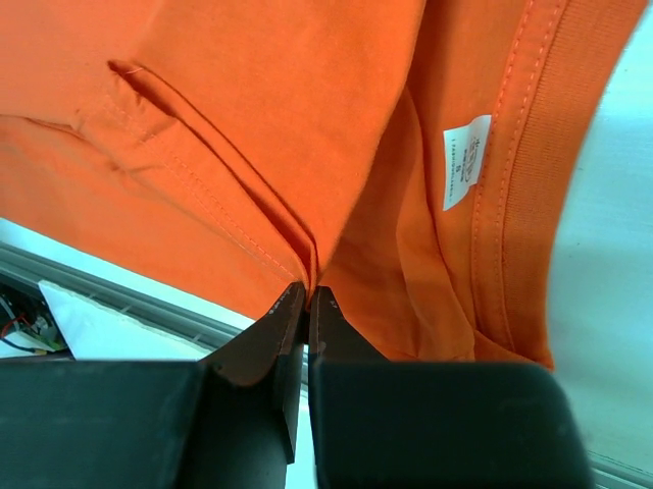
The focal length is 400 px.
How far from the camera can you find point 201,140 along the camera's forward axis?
0.633ft

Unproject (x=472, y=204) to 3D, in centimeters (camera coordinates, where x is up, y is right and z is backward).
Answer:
(1.8, 5.5, -15.0)

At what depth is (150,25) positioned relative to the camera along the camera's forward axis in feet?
0.602

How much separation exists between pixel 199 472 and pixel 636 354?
0.574 ft

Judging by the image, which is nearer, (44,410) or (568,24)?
(44,410)

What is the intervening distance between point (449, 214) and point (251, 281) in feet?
0.420

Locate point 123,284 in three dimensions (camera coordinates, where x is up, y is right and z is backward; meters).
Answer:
(-0.029, -0.175, -0.343)

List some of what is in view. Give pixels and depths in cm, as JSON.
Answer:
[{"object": "white label", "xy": [464, 163], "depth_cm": 12.7}]

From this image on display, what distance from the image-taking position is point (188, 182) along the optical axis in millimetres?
198

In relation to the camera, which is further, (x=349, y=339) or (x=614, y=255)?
(x=614, y=255)

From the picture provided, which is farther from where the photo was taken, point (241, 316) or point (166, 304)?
point (166, 304)

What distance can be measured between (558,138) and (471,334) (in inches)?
3.05

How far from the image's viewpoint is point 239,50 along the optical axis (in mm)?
166

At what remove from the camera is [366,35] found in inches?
5.31

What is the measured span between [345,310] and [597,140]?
124 millimetres

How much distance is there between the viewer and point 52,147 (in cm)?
28.0

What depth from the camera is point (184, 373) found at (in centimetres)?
3.3

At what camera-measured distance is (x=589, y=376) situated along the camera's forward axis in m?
0.163
